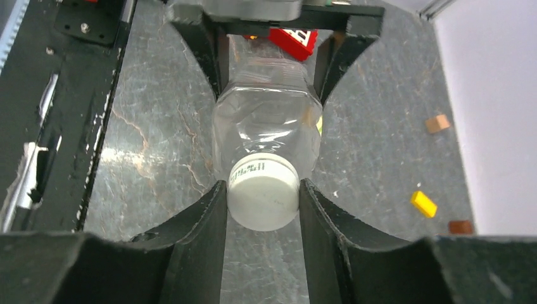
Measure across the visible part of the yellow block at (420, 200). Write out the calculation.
Actual size ≈ 5.4 cm
Edge pixels: (412, 194), (434, 213)
Apparent size = √((434 - 412)² + (213 - 194)²) = 29 px
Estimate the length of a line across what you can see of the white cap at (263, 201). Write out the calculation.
Actual size ≈ 4.3 cm
Edge pixels: (263, 152), (263, 230)
Apparent size = 230 - 152 = 78 px
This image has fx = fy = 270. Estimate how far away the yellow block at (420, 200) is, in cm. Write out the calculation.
Depth = focal length · actual size / apparent size = 270 · 5.4 / 29 = 50.3 cm
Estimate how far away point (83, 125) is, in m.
0.341
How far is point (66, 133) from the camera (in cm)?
33.0
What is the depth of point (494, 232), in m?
0.556
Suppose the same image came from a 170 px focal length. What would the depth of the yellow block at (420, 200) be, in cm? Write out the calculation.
Depth = focal length · actual size / apparent size = 170 · 5.4 / 29 = 31.7 cm
